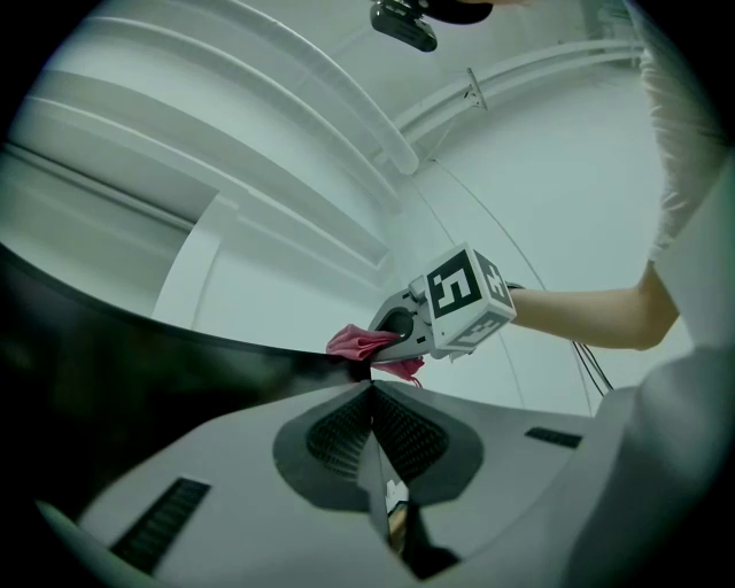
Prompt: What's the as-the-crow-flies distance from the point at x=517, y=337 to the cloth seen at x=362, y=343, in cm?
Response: About 84.0 centimeters.

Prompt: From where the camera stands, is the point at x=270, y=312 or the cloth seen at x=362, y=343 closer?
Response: The cloth seen at x=362, y=343.

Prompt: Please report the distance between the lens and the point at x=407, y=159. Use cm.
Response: About 67.8 centimeters.

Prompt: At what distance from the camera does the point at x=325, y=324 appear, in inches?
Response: About 25.5 inches.

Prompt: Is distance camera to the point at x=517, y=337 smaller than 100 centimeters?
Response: Yep.

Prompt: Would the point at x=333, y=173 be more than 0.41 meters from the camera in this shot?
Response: Yep.

